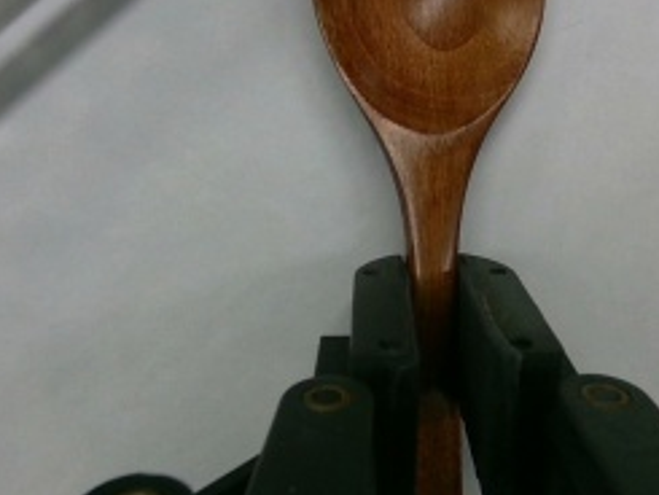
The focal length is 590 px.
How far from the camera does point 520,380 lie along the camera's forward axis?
0.07 metres

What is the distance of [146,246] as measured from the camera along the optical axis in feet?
0.37

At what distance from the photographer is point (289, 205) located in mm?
112

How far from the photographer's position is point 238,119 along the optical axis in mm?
113

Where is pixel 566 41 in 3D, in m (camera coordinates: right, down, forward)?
(0.046, -0.040, 0.110)

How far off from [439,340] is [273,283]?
1.43 inches

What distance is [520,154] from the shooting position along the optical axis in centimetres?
11.0

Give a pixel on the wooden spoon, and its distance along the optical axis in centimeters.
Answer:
(434, 36), 8.8 centimeters

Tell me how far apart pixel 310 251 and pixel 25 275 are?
0.05 m

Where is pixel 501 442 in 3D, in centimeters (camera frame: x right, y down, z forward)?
(2.2, 2.4, 7.1)

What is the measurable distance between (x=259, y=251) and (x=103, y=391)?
0.129 ft

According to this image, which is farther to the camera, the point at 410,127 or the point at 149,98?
the point at 149,98

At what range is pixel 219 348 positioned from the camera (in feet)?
0.37

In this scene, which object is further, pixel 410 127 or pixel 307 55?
pixel 307 55

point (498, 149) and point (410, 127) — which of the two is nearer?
point (410, 127)

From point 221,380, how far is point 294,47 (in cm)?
6.4

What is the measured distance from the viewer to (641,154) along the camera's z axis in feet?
0.35

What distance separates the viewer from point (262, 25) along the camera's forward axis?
0.370ft
